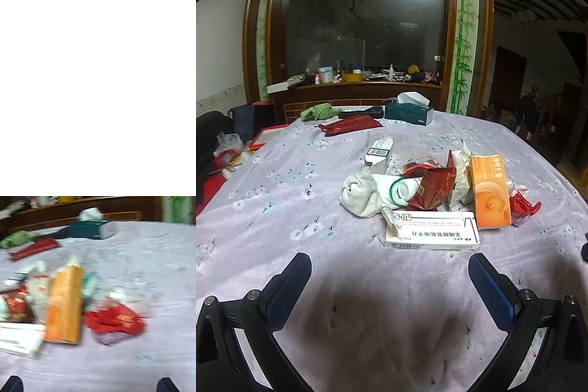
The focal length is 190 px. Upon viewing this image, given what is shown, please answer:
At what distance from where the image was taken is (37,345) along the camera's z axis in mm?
232

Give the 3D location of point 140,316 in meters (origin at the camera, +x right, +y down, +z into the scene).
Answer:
(0.059, 0.030, 0.256)

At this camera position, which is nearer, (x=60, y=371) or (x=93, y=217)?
(x=60, y=371)

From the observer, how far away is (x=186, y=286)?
32.1 centimetres

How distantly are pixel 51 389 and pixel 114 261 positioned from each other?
323 millimetres

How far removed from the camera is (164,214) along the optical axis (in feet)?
3.51

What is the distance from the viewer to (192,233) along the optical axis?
58.5cm

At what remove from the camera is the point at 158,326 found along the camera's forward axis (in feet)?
0.82

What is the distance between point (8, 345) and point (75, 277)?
13.2 cm

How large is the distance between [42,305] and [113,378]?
0.481 ft

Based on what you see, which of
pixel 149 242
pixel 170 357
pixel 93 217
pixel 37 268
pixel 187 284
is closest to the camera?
pixel 170 357

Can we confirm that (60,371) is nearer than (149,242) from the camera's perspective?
Yes

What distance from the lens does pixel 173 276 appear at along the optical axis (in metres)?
0.35

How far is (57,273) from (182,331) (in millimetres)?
193

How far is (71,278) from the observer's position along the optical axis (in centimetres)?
24.0

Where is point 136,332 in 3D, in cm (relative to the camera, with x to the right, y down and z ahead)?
(5.0, 4.8, 23.3)

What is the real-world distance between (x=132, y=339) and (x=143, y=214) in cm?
102.5

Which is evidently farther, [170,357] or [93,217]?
[93,217]

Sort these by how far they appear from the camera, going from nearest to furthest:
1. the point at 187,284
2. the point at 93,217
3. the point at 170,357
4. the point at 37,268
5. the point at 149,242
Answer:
the point at 170,357
the point at 187,284
the point at 37,268
the point at 149,242
the point at 93,217

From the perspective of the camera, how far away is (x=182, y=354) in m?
0.20

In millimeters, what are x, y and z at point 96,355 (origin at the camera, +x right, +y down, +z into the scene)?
(-1, 75, 222)

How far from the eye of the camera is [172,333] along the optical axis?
0.767ft

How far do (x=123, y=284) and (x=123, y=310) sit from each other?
0.11 m
